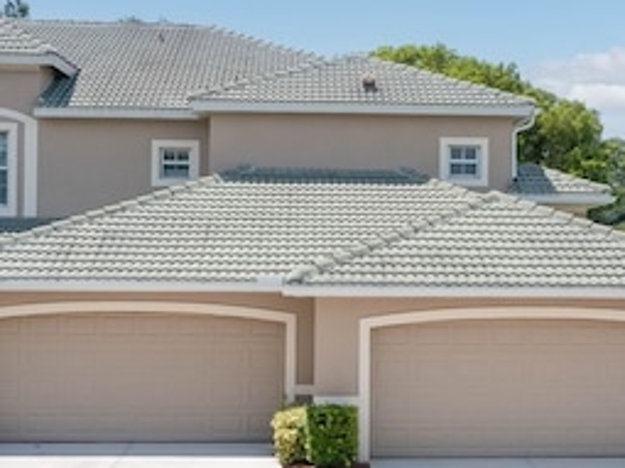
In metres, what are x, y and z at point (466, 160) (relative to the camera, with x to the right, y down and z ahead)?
(3.27, -1.55, 21.67)

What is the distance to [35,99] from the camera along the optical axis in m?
22.7

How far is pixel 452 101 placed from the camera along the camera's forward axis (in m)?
21.4

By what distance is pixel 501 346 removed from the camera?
15.2 m

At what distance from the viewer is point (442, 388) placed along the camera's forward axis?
15249 millimetres

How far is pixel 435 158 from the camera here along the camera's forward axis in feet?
70.7

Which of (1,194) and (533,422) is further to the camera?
(1,194)

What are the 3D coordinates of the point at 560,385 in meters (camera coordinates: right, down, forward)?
(3.72, 2.28, 15.17)

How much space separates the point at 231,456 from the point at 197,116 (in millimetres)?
8852

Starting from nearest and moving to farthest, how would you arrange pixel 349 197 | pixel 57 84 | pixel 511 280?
pixel 511 280, pixel 349 197, pixel 57 84

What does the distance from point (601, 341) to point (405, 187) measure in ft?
20.4

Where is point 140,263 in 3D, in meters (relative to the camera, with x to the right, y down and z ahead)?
(-2.63, 0.47, 16.48)

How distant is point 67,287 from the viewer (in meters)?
16.0

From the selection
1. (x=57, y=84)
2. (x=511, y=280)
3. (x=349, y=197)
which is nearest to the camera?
(x=511, y=280)

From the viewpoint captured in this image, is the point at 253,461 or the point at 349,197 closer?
the point at 253,461

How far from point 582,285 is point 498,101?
748 centimetres

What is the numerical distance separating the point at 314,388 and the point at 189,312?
2438 millimetres

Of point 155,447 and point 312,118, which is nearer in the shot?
point 155,447

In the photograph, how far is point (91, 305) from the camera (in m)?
16.3

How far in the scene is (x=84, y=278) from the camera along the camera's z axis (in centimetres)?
1605

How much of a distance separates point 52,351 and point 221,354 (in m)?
2.58

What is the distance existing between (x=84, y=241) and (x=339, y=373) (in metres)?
4.89

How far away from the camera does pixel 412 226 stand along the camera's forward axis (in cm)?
1668
